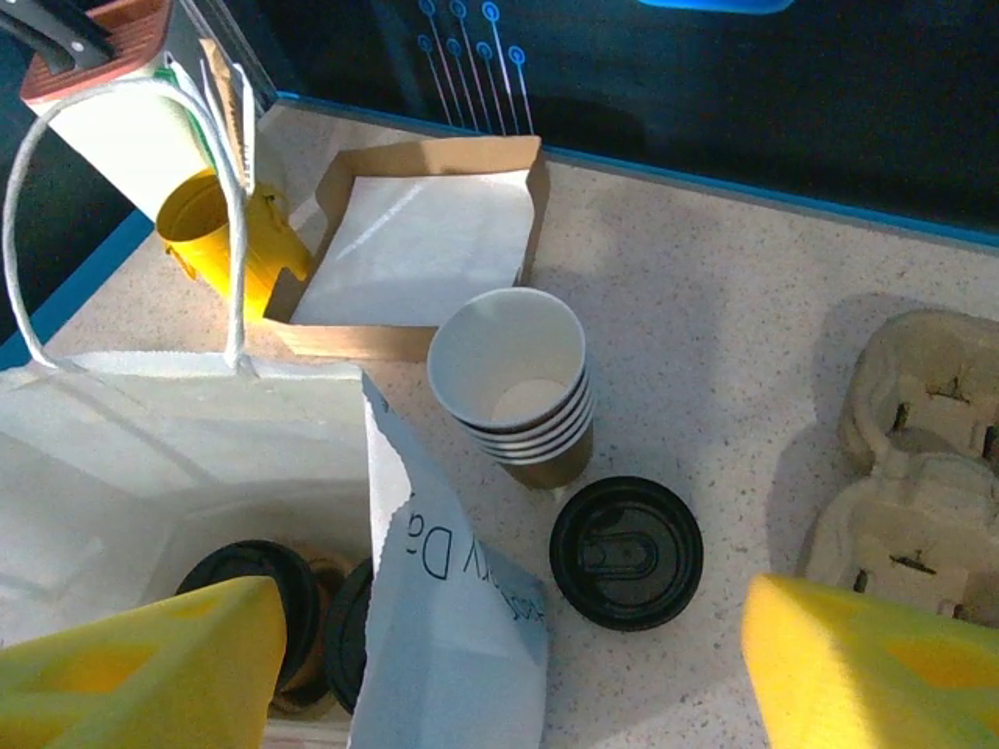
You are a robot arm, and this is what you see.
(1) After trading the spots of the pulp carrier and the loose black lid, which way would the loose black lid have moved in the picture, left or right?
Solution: right
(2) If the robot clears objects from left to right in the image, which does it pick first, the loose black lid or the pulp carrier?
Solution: the loose black lid
